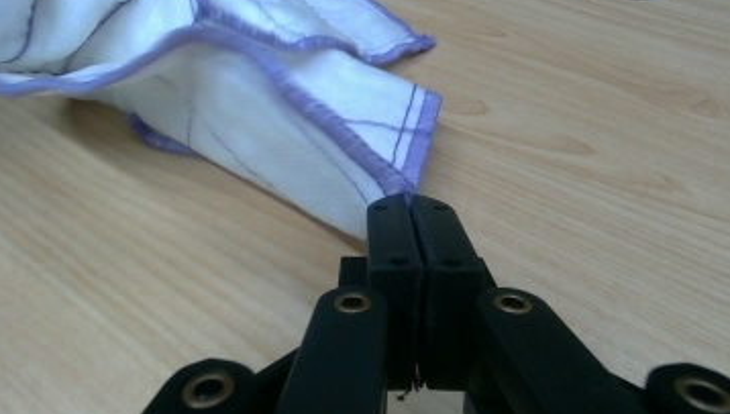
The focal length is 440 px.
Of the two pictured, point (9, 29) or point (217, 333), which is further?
point (9, 29)

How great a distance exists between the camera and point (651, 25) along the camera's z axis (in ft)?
0.838

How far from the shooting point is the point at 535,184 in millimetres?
185

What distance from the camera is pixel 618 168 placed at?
19.0 cm

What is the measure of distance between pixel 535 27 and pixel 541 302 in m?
0.228

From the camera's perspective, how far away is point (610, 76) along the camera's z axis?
22.8cm

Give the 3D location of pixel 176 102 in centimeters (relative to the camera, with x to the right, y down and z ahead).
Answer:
(-7.7, -4.2, 18.1)

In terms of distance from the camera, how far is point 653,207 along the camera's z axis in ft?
0.583

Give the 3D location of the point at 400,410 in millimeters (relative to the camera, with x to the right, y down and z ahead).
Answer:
(11, 62, 132)

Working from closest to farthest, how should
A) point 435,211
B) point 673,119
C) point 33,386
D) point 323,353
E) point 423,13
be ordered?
point 323,353
point 435,211
point 33,386
point 673,119
point 423,13

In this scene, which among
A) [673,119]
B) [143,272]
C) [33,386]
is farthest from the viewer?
[673,119]

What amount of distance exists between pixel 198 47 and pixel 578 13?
0.220 metres

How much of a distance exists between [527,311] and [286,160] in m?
0.116

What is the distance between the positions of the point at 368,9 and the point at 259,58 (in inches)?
4.60

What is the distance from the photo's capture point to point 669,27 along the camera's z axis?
10.01 inches

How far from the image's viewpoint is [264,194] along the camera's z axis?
0.182 meters

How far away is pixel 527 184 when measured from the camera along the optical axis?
18.5 centimetres

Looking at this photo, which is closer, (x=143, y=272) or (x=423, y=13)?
(x=143, y=272)

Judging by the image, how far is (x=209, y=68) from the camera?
166 millimetres

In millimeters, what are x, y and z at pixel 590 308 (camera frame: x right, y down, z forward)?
(77, 35, 152)

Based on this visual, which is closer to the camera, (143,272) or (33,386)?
(33,386)

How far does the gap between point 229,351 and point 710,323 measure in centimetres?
16.1

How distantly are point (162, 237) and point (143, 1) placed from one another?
9.8 cm
